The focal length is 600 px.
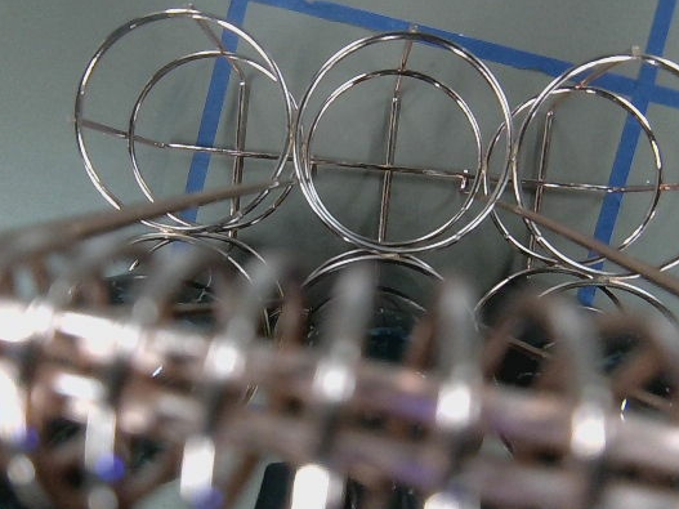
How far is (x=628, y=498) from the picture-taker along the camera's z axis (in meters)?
0.110

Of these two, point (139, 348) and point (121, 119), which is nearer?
point (139, 348)

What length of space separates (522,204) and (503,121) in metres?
0.049

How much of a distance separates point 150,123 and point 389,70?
0.465ft

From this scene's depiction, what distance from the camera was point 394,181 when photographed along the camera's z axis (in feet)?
1.132

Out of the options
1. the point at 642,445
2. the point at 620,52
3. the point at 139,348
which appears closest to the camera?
the point at 642,445

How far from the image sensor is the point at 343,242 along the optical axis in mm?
348

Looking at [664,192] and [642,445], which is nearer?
[642,445]

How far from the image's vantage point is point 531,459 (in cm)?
12.4

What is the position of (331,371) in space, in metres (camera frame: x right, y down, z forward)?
(-0.002, 0.025, 0.125)

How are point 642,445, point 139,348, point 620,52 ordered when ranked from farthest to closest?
1. point 620,52
2. point 139,348
3. point 642,445

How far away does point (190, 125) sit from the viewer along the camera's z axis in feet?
1.144

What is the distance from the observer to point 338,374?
0.411 feet

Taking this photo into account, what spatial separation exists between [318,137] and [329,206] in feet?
0.132

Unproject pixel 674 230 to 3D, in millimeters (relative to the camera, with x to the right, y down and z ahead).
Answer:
(193, -14, 340)

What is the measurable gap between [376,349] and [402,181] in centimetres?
19.4

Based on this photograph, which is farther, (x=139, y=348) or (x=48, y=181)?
(x=48, y=181)

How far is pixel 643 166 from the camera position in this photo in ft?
1.113

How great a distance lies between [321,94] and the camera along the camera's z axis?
34.4cm

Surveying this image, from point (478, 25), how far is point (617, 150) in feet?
0.349

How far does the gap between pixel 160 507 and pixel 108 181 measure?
0.654 ft

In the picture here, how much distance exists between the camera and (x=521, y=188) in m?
0.333

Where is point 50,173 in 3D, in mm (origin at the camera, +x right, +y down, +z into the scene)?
(-170, -48, 354)
